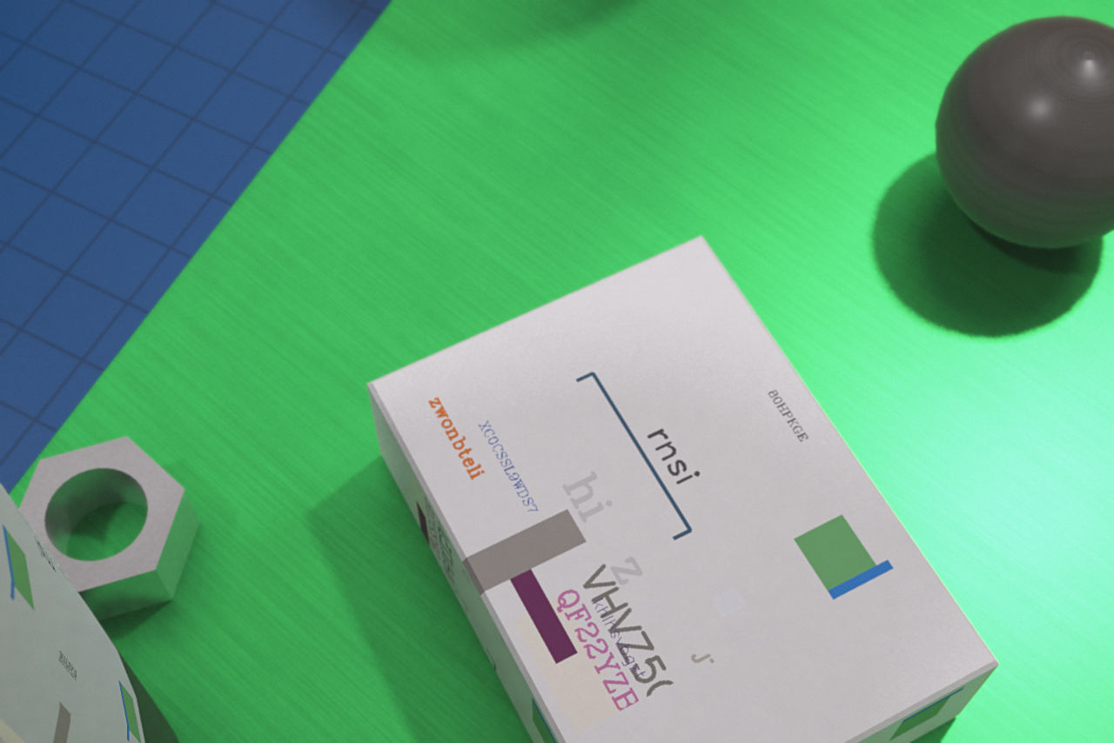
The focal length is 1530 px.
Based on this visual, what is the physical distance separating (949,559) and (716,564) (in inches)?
2.08

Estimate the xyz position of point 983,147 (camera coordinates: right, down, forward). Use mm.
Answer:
(76, -40, 273)

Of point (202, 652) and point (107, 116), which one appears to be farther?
point (107, 116)

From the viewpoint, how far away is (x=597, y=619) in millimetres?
231

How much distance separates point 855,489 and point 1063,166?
7.2 centimetres

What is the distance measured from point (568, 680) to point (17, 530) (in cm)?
9.0

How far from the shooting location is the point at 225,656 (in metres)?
0.256

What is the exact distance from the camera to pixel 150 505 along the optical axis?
25.4 centimetres

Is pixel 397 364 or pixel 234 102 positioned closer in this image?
pixel 397 364

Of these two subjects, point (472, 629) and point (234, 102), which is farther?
point (234, 102)

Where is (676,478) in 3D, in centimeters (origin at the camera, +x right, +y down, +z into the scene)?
(1.9, 1.7, 24.3)

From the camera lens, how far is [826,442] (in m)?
0.247

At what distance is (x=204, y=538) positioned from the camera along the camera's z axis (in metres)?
0.266

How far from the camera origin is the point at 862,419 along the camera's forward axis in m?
0.279

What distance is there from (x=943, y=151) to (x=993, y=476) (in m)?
0.061

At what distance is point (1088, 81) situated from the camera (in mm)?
265

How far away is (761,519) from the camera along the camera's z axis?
24.0 centimetres
